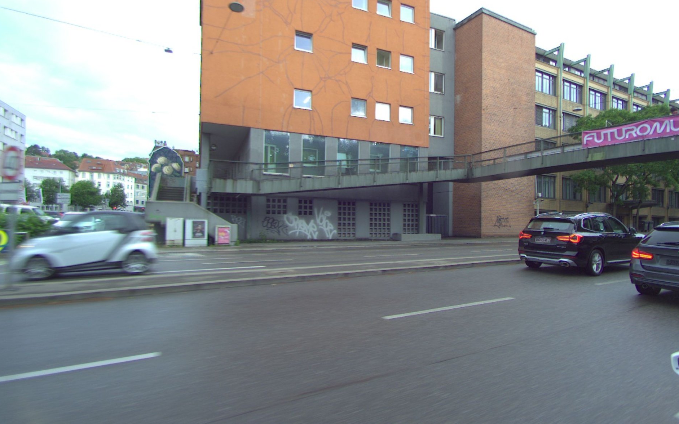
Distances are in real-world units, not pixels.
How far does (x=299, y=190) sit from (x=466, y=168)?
12453 mm

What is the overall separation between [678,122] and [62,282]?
24223mm

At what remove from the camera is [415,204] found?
28.8 meters

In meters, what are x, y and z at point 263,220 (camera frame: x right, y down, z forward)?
(-5.12, 0.54, 24.08)

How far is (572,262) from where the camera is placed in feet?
28.9

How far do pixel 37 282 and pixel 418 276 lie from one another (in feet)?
25.5

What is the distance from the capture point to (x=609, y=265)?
6283mm

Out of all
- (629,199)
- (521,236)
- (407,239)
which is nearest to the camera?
(521,236)

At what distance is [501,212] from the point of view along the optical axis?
105 ft

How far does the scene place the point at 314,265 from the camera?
911 centimetres

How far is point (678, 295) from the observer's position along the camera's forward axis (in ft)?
18.1

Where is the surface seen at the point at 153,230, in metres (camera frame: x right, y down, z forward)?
(-4.66, 0.44, 8.96)

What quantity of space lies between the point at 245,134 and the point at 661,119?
78.5ft

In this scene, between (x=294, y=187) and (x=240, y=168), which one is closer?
(x=294, y=187)

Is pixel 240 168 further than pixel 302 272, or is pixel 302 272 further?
pixel 240 168

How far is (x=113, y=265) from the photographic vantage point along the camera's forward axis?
852cm

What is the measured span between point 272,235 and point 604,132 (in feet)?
66.2

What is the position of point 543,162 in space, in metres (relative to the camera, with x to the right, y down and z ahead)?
(12.74, -2.96, 21.94)

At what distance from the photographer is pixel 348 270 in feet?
28.1

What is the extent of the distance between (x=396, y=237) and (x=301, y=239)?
24.3 feet

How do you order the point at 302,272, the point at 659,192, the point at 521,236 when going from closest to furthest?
the point at 302,272 → the point at 521,236 → the point at 659,192

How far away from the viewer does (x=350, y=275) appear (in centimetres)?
846
